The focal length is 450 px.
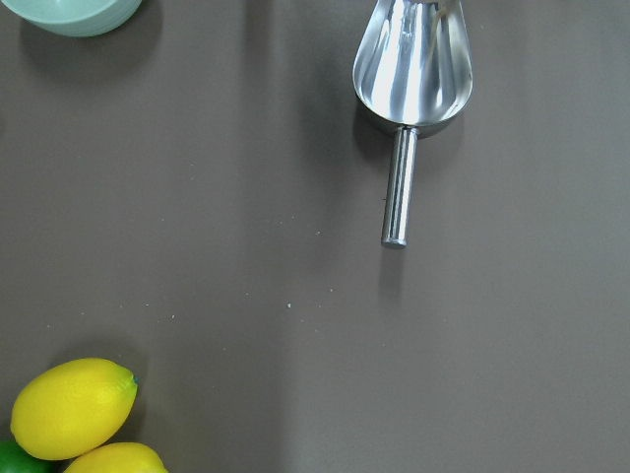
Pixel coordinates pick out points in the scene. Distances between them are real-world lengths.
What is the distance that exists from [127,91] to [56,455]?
0.30 metres

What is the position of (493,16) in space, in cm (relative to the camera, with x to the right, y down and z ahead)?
(16.1, -19.9, 41.3)

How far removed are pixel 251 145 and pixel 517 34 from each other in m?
0.26

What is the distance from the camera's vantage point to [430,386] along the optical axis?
0.37m

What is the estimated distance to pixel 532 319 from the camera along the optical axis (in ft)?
1.22

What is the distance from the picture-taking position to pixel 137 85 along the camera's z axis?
0.41 meters

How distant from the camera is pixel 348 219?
1.278 feet

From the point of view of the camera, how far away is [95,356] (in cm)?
37.9

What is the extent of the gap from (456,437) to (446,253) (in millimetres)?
146

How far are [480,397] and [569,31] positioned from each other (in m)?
0.33

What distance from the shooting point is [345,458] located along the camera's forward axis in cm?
36.1

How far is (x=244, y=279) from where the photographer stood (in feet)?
1.26

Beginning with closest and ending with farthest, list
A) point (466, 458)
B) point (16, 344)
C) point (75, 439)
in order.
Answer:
point (75, 439) → point (466, 458) → point (16, 344)

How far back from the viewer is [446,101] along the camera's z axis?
37.2 centimetres

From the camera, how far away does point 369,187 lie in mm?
393

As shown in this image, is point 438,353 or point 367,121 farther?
point 367,121

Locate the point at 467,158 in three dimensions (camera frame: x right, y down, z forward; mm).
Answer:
(131, -67, 394)

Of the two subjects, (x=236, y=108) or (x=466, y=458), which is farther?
(x=236, y=108)

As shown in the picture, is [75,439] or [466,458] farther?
[466,458]

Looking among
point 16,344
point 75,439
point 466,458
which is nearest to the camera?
point 75,439

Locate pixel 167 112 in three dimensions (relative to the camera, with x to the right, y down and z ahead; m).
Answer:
(-0.133, -0.110, 0.409)

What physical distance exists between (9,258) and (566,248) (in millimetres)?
475

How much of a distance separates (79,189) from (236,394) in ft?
0.74
